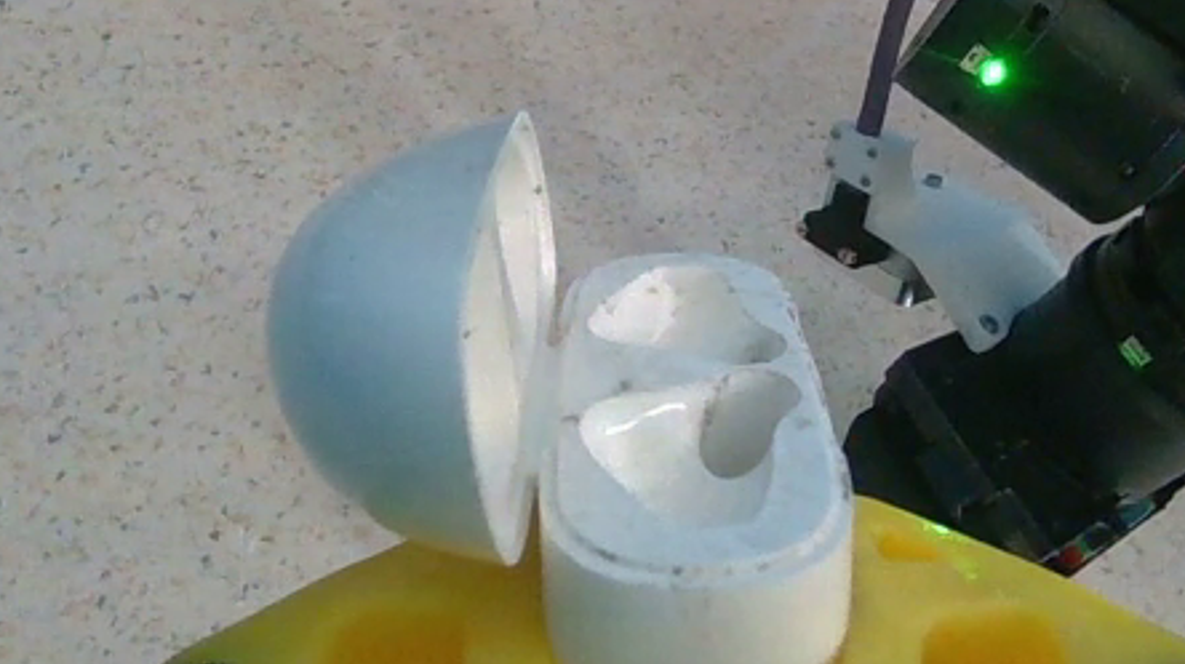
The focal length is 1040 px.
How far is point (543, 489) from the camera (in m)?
0.07
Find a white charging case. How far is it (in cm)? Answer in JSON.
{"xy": [681, 540], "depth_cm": 6.0}
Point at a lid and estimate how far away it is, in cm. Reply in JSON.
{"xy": [401, 342], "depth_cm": 5.9}
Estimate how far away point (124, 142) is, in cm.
35.4
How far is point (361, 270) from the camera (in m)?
0.06
